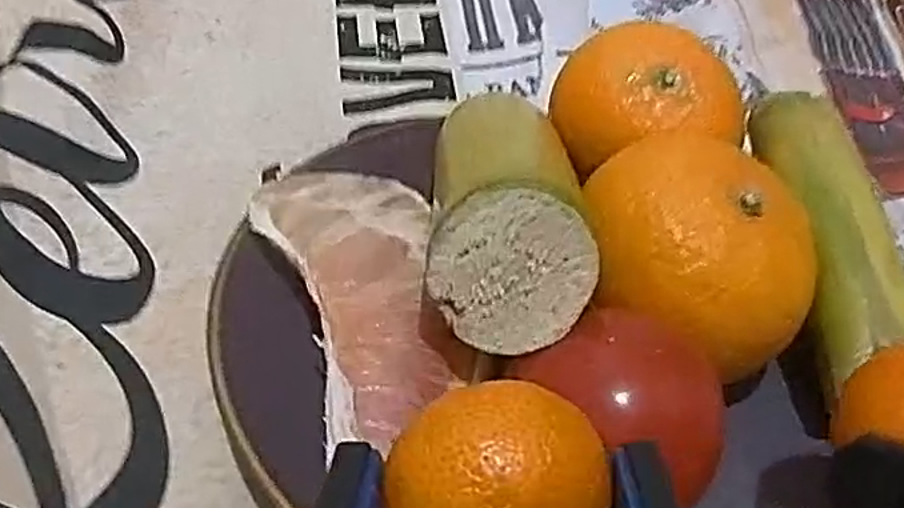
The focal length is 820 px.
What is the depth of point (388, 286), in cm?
18.4
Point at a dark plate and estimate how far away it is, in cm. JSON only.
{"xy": [260, 327], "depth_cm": 17.9}
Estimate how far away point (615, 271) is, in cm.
18.7
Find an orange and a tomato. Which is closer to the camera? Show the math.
Orange: pixel (704, 243), depth ≈ 18.4 cm
Tomato: pixel (623, 368), depth ≈ 15.5 cm
Depths: 15.5 < 18.4
Answer: tomato
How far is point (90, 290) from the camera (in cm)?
20.1
